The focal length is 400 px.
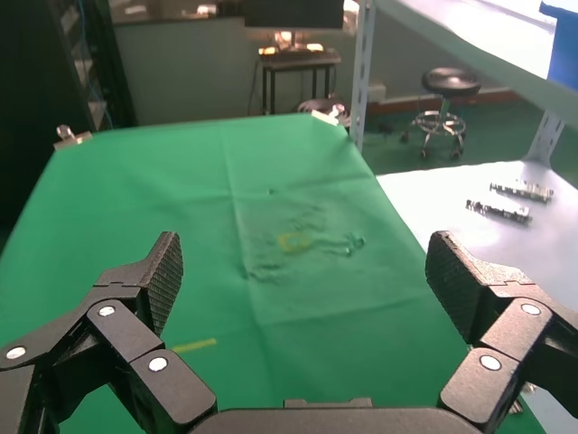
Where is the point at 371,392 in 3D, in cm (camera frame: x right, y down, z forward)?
(8.3, 17.7, 39.4)

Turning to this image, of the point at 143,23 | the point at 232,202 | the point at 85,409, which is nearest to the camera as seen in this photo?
the point at 85,409

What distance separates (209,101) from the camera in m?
2.357

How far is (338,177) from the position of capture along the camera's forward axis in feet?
2.253

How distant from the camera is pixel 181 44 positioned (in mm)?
2140

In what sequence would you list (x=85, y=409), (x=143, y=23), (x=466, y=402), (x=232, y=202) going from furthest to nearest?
(x=143, y=23) → (x=232, y=202) → (x=85, y=409) → (x=466, y=402)

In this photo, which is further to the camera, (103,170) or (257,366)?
(103,170)

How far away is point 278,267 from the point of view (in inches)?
20.78

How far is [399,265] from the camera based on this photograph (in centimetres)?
52.8

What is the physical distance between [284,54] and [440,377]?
2.008 m

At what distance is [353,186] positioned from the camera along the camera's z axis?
66.5 cm

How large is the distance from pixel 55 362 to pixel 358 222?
530 millimetres

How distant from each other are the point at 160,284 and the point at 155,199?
54.8cm

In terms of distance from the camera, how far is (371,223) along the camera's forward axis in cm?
59.4

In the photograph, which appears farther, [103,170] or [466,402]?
[103,170]

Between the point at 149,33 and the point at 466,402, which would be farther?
the point at 149,33

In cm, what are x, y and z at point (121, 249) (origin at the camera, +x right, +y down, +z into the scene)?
(-23.8, 4.5, 55.3)

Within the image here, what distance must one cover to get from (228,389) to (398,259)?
0.278 metres

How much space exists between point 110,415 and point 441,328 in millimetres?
363

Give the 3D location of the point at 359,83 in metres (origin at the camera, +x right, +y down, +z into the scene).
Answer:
(0.133, -0.251, 0.745)

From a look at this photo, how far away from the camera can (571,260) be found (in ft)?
2.157

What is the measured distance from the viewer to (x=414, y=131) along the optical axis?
251.4cm

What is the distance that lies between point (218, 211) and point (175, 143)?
0.790ft
